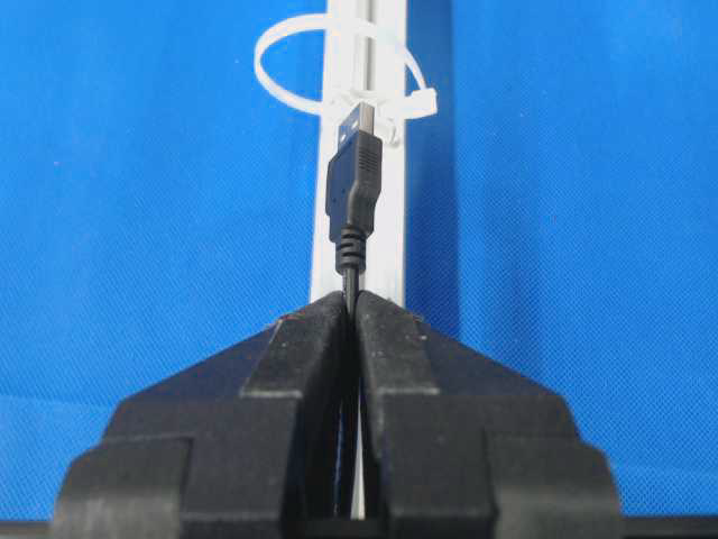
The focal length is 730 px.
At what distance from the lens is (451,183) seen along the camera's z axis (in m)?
0.276

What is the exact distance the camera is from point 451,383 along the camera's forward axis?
87 mm

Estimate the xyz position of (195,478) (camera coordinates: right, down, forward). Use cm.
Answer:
(-1.4, 1.8, 6.6)

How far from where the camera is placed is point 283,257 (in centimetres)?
25.9

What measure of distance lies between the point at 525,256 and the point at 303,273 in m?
0.081

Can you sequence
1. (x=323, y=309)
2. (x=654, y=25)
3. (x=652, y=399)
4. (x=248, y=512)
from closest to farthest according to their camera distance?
(x=248, y=512) < (x=323, y=309) < (x=652, y=399) < (x=654, y=25)

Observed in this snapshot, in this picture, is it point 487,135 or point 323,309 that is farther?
point 487,135

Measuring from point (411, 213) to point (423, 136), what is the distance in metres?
0.035

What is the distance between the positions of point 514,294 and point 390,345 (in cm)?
16.0

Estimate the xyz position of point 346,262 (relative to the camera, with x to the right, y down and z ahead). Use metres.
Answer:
(-0.002, -0.004, 0.159)

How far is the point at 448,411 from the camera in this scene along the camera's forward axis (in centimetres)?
7.7

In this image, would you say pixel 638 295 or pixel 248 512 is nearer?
pixel 248 512

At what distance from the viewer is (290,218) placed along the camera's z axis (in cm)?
26.5

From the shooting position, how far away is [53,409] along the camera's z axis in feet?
0.761

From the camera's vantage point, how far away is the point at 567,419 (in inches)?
3.01

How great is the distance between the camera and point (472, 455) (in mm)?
71

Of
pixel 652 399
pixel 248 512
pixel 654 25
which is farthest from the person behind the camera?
pixel 654 25

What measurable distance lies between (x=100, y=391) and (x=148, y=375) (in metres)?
0.016

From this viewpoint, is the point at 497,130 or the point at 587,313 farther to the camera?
the point at 497,130

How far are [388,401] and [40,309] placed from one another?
0.199 metres

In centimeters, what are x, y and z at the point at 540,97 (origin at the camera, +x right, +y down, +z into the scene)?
(7.5, -7.4, 29.4)

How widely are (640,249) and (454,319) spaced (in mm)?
76

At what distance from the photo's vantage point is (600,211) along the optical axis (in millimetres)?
274
